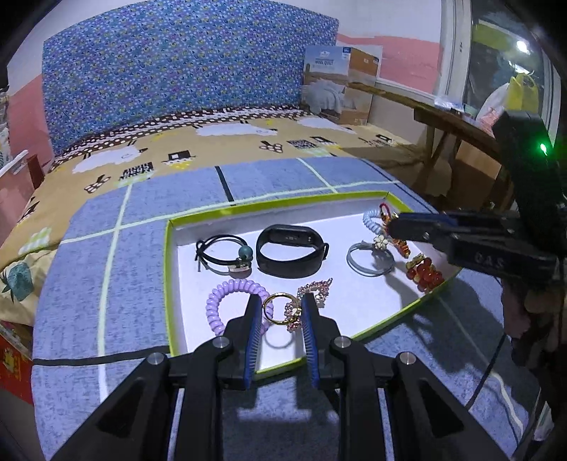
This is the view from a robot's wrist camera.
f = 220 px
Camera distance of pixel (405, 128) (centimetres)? ~105.6 cm
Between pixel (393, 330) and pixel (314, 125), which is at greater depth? pixel (314, 125)
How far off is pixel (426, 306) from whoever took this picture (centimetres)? ~17.5 cm
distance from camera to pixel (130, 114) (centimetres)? ~84.7 cm
